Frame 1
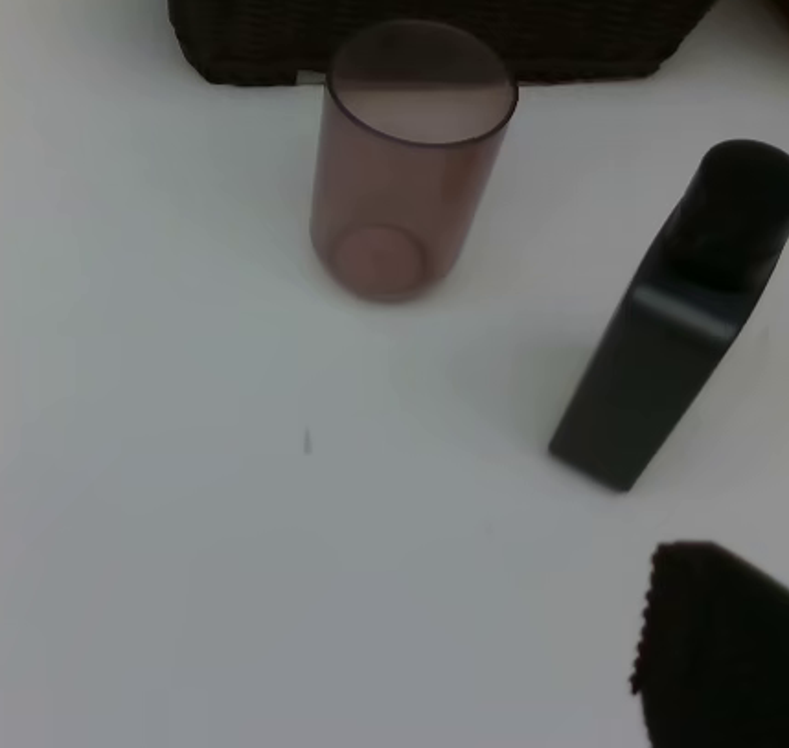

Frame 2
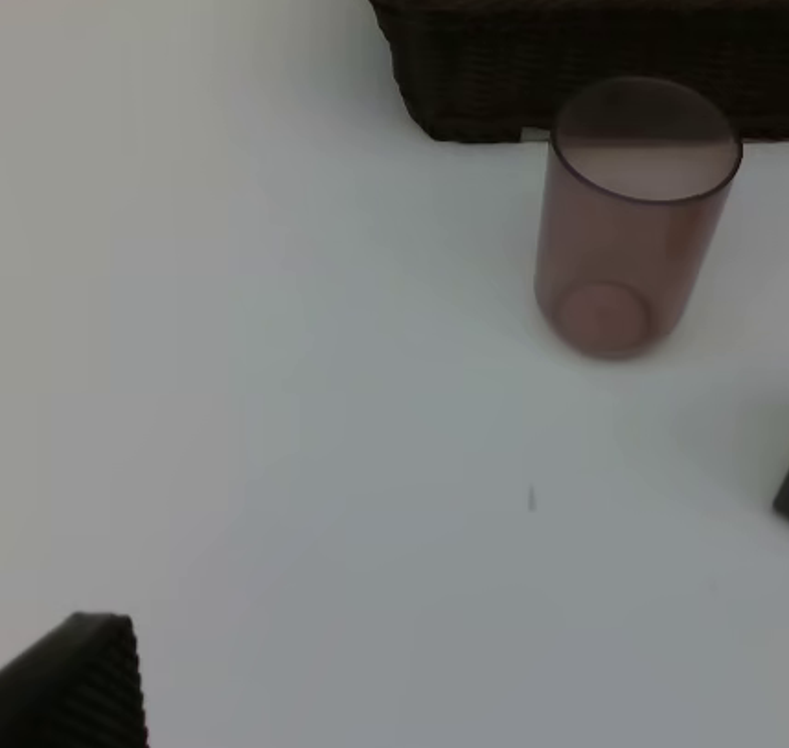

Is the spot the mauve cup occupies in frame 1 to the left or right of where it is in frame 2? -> Left.
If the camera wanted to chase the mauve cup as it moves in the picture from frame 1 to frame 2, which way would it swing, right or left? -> Right.
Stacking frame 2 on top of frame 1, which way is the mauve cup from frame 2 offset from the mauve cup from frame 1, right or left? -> Right.
